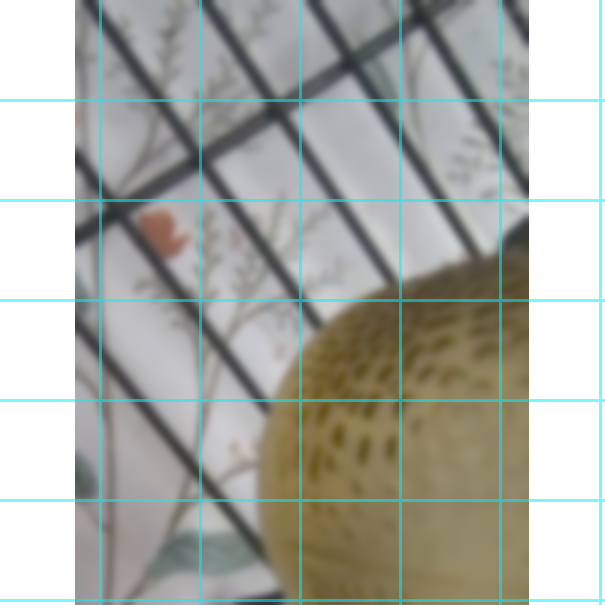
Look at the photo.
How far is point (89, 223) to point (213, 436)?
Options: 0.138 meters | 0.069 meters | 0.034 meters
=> 0.069 meters
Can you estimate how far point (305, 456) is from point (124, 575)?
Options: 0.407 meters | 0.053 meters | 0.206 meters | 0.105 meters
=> 0.105 meters
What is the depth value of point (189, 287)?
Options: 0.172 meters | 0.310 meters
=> 0.172 meters
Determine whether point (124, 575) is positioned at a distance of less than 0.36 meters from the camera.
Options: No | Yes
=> Yes
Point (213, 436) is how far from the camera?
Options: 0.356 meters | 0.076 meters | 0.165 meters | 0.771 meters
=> 0.165 meters
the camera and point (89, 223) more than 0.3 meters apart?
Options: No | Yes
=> No
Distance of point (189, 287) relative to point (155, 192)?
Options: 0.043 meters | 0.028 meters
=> 0.028 meters
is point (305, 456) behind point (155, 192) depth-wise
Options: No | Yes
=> No
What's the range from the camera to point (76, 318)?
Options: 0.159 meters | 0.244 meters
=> 0.159 meters
